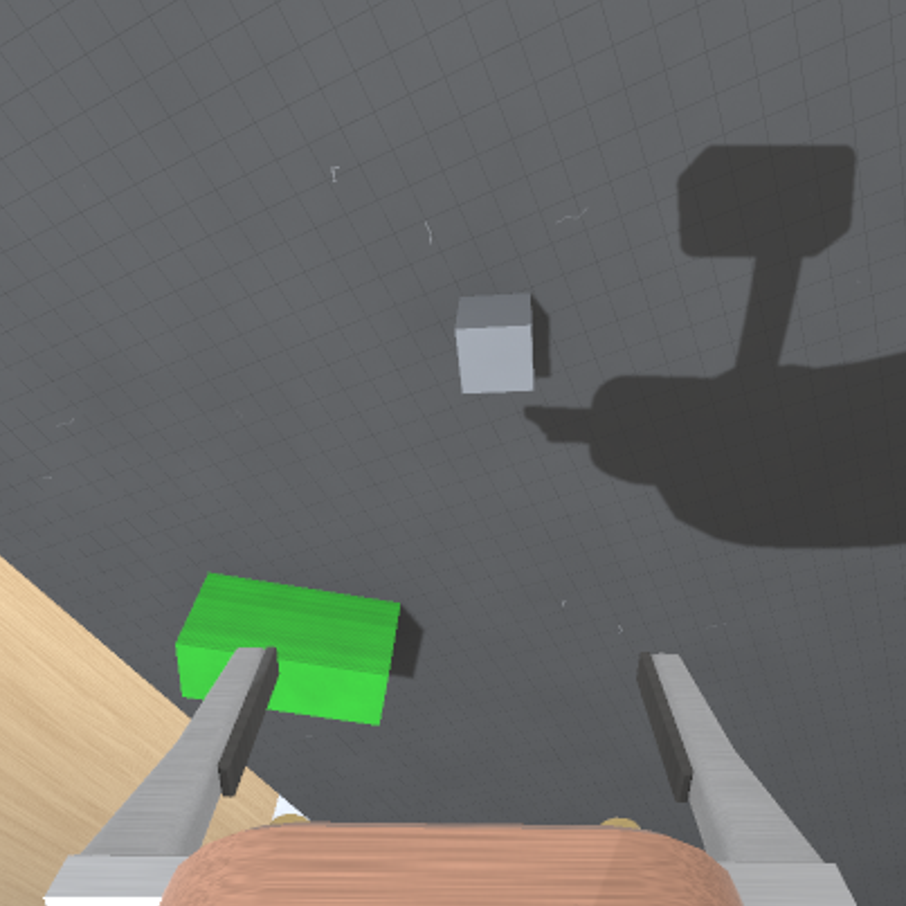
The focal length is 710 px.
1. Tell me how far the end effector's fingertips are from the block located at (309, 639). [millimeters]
272
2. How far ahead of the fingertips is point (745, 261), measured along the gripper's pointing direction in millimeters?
180
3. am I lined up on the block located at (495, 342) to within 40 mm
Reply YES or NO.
YES
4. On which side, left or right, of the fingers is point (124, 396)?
left
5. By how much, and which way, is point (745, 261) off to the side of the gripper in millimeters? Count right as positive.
+109
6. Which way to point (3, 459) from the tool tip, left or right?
left
